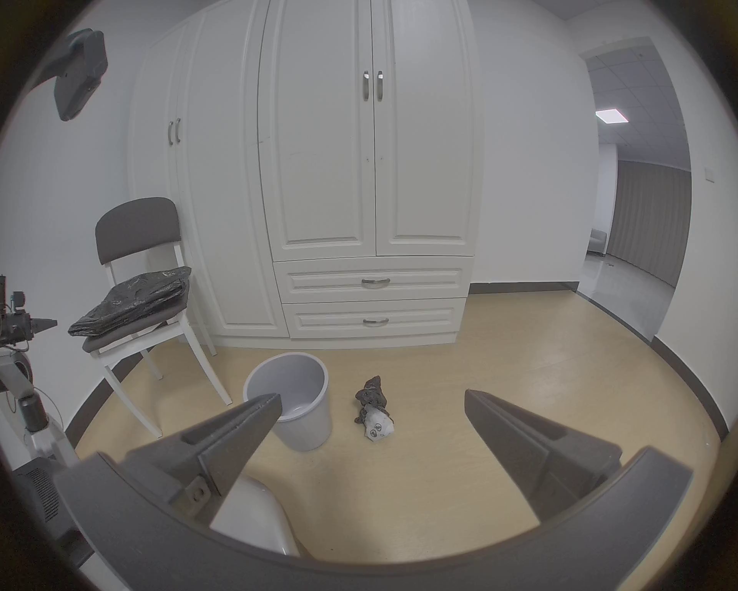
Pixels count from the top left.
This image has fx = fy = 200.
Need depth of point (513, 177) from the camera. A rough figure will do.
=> 104 centimeters.
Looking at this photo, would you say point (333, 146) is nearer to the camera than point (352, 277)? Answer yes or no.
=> Yes.
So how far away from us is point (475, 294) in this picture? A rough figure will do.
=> 144 centimeters.
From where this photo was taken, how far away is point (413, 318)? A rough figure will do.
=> 86 centimeters.
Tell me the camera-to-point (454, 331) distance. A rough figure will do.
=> 90 centimeters.
